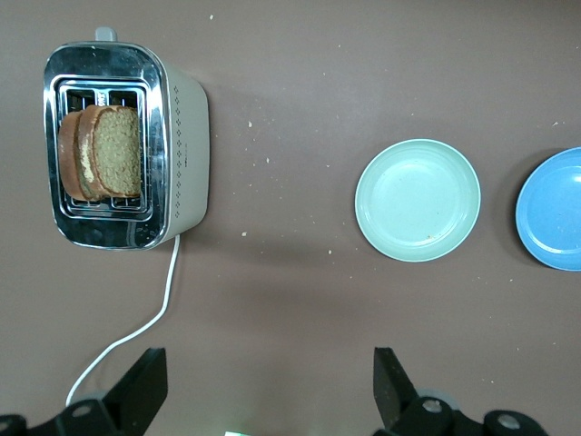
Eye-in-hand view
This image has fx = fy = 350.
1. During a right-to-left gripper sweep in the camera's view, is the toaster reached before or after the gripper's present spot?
after
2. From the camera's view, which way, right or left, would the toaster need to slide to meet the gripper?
right
